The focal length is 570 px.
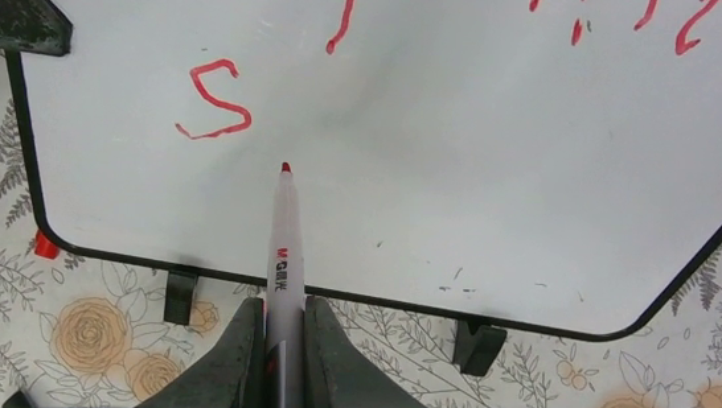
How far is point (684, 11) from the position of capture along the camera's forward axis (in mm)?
201

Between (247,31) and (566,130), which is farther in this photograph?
(566,130)

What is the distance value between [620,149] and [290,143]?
127 millimetres

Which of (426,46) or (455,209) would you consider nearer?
(426,46)

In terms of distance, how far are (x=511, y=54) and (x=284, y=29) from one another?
7.9 cm

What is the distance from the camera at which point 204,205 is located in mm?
249

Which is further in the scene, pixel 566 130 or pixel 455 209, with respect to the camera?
pixel 455 209

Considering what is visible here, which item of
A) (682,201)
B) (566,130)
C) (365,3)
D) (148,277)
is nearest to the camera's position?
(365,3)

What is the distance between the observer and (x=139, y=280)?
11.28 inches

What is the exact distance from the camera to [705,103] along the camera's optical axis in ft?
0.729

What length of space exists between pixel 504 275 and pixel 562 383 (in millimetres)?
86

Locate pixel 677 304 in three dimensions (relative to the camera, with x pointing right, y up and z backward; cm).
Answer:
(17.4, -5.7, -33.7)

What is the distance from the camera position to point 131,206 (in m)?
0.247

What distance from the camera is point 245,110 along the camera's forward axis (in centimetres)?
22.0

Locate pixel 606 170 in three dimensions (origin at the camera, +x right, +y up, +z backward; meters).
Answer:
(0.096, 0.013, -0.240)

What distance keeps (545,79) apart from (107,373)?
24.2 cm

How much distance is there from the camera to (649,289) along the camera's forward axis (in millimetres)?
282

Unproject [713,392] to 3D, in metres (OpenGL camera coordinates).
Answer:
(0.192, -0.105, -0.332)

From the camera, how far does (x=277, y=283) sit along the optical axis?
0.495 ft

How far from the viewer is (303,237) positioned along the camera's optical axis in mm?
261

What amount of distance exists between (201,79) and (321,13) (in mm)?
51

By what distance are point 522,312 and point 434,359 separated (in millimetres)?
52

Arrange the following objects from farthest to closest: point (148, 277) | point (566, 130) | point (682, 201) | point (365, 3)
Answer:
point (148, 277)
point (682, 201)
point (566, 130)
point (365, 3)
